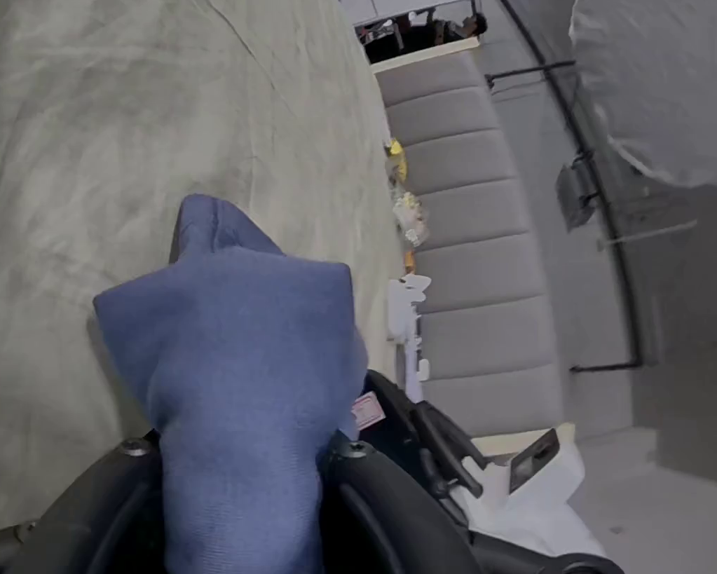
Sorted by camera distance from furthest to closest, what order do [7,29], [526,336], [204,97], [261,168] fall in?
[526,336] > [261,168] > [204,97] > [7,29]

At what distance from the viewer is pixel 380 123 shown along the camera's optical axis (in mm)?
950

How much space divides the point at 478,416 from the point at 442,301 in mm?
299

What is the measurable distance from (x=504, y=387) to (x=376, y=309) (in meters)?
0.589

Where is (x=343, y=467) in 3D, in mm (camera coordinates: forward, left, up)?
(87, 2, -41)

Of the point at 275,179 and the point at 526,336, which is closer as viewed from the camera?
the point at 275,179

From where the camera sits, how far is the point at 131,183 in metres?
0.103

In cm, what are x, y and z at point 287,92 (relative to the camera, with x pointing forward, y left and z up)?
(26.5, 4.6, 14.2)

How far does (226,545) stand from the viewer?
7.0 centimetres

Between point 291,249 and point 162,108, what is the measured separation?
12.2 cm

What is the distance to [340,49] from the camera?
1.947 feet

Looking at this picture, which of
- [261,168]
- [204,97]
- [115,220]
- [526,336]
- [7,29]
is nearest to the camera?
[7,29]

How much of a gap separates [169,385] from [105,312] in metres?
0.026

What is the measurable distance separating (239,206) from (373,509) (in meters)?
0.139

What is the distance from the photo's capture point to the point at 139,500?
2.61 inches

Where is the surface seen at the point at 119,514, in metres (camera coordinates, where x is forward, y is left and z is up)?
(0.060, 0.043, -0.046)

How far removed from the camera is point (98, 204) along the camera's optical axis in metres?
0.089

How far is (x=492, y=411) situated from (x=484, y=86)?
90.9cm

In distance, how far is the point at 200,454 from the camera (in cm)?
7.8

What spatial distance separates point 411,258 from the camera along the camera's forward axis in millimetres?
982

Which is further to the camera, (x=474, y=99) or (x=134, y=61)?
(x=474, y=99)

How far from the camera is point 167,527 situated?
72 millimetres

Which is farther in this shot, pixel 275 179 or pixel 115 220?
pixel 275 179
